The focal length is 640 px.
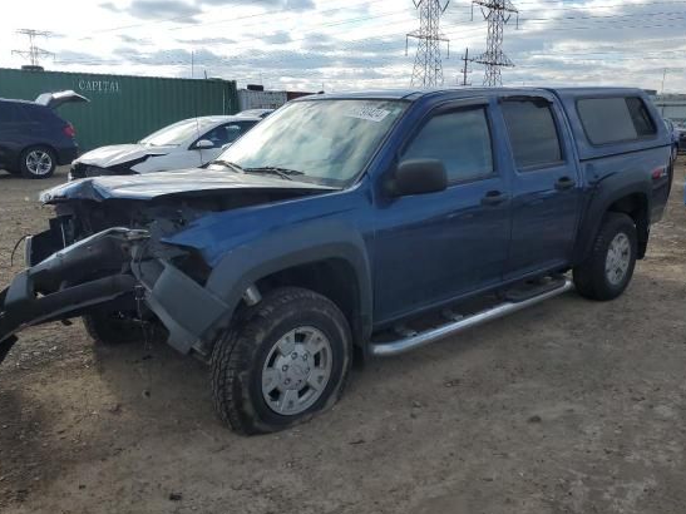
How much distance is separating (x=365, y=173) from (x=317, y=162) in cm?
42

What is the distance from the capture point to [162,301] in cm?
302

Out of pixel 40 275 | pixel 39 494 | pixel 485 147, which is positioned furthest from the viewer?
pixel 485 147

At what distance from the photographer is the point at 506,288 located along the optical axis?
484 cm

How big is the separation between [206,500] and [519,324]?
3187 millimetres

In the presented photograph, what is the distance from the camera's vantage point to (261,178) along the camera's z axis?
3839 millimetres

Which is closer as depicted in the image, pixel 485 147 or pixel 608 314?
pixel 485 147

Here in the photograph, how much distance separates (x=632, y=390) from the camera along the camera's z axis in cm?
403

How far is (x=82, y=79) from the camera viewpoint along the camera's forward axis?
2095cm

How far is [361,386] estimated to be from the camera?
4.03 m

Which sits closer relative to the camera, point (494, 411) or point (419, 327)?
point (494, 411)

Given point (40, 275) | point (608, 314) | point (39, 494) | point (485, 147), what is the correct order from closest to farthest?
point (39, 494) → point (40, 275) → point (485, 147) → point (608, 314)

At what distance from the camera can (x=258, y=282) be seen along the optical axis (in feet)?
11.8

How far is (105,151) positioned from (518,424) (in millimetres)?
8474

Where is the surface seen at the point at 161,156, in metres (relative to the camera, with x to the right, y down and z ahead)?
(-2.69, -1.50, 9.44)

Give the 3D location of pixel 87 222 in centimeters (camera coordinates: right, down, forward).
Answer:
(-160, -22, 397)

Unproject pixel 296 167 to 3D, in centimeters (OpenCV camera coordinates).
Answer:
(-29, -57, 403)

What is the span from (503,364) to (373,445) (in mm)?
1468

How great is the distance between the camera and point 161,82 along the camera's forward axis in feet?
73.4

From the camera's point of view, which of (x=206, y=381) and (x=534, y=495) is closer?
(x=534, y=495)

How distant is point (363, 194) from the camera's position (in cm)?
361

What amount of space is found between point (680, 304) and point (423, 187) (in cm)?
358

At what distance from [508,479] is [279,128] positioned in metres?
2.79
